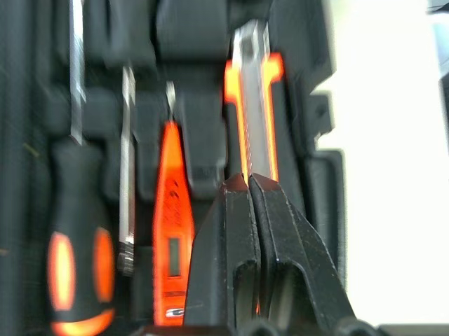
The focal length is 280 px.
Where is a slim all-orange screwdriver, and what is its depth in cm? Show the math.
Location: (171, 224)
Opposite edges: (156, 203), (189, 203)
Apparent span = 189 - 156 = 33 px
Actual span ≈ 1.5 cm
Distance from the camera = focal length * actual span / apparent span = 280 * 1.5 / 33 = 12.7 cm
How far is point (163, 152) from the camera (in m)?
0.124
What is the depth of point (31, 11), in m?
0.118
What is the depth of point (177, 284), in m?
0.117
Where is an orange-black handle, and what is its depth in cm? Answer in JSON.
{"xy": [74, 273], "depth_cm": 10.8}
